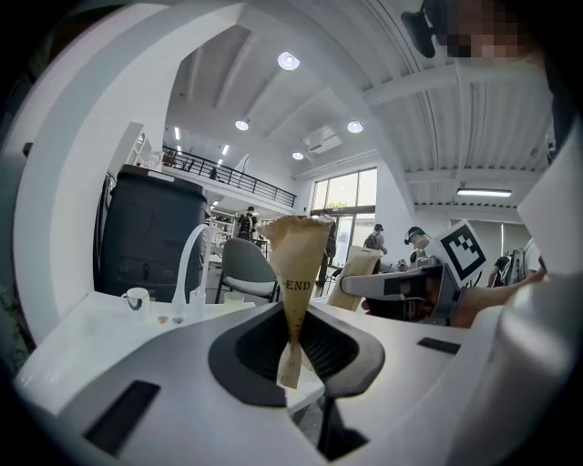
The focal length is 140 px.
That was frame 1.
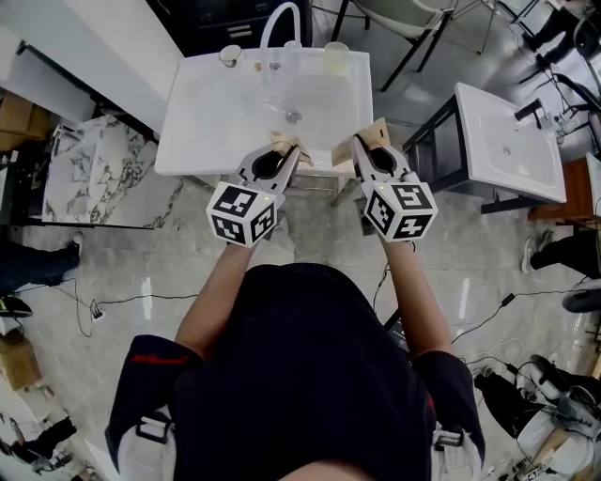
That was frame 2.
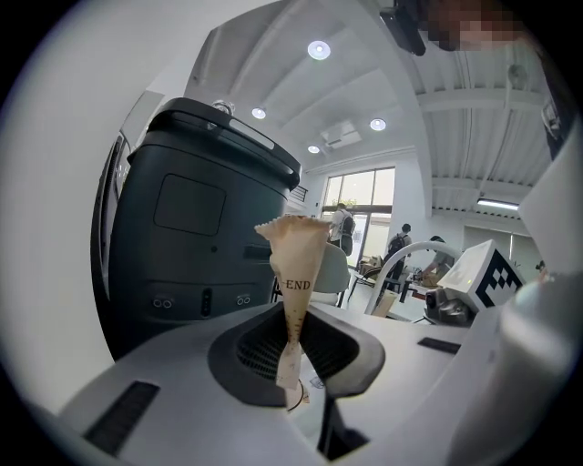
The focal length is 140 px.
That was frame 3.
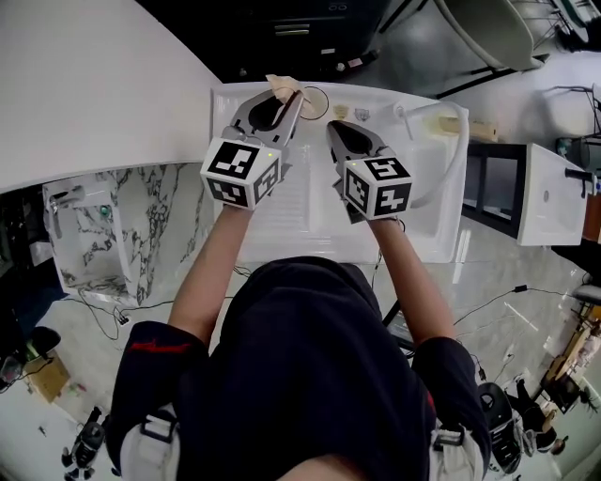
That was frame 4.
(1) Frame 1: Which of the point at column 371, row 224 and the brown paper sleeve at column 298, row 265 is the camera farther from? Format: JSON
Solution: {"value": "point at column 371, row 224"}
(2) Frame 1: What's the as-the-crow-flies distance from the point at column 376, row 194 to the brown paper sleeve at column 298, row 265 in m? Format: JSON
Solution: {"value_m": 5.15}
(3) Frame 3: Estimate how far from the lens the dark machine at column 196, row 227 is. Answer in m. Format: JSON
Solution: {"value_m": 0.29}
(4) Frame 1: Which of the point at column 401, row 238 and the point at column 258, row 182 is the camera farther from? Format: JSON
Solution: {"value": "point at column 258, row 182"}
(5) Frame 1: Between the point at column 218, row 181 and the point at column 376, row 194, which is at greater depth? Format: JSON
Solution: {"value": "point at column 218, row 181"}
